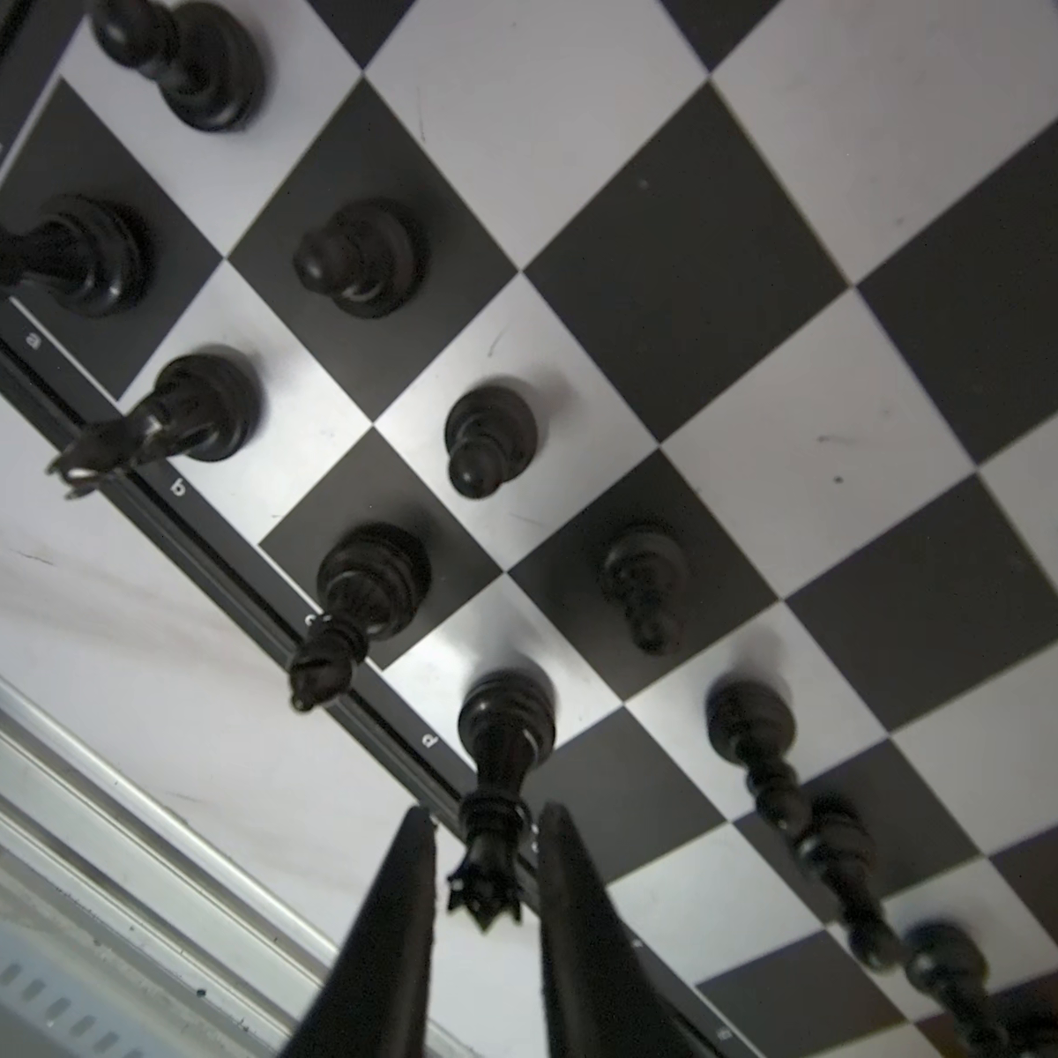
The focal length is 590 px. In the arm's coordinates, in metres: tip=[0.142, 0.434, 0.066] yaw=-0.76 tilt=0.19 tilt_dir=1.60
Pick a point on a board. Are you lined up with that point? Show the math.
Board: at (899, 284)
Where the gripper would land: (474, 837)
Error right in the image ≈ 0.061 m
Error up in the image ≈ 0.079 m
Image right, in the arm's axes = (cos(yaw), sin(yaw)) = (cos(-0.76), sin(-0.76)) = (0.725, -0.689)
Image up, in the arm's axes = (-sin(yaw), cos(yaw)) = (0.689, 0.725)
Move = error right · image right + error up · image up = 0.061 · (0.725, -0.689) + 0.079 · (0.689, 0.725) = (0.099, 0.015) m
New position = tip + move = (0.142, 0.434) + (0.099, 0.015) = (0.241, 0.449) m
Length of the move = √(0.099² + 0.015²) = 0.100 m
Lined up (within 0.02 m)? 0.100 ≥ 0.02, so no
